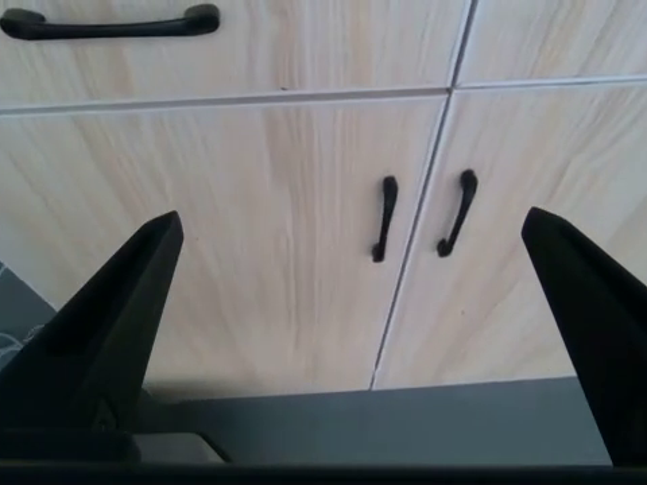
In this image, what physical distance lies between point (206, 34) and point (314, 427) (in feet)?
2.940

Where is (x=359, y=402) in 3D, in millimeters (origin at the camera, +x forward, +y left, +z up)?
(1007, -83, -365)

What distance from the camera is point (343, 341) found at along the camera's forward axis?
2.584 ft

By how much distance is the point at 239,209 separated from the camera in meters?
0.449

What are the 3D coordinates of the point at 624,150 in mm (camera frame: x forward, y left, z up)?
(463, -319, 98)

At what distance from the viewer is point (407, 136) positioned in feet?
1.298

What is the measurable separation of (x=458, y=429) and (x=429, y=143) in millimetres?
778

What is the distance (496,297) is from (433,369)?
31.1 centimetres

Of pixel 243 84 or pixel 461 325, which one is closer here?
pixel 243 84

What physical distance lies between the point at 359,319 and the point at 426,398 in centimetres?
40.0

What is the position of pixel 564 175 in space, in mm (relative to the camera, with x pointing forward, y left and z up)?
(484, -266, 74)

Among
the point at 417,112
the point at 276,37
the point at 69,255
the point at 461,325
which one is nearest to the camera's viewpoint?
the point at 276,37

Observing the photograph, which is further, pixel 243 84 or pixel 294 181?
pixel 294 181

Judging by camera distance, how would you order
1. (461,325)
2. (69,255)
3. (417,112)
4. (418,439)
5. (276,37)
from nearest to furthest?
(276,37) → (417,112) → (69,255) → (461,325) → (418,439)

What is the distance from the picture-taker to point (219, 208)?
44.3cm

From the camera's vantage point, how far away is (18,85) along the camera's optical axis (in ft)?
0.995

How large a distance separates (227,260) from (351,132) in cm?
23.4

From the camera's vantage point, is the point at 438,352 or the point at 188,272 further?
the point at 438,352

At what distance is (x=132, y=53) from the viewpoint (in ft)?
0.955

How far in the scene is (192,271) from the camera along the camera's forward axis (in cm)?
54.3

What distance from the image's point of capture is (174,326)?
690mm

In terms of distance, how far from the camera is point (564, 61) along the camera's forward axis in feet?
1.172

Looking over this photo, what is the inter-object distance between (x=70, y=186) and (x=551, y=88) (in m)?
0.432
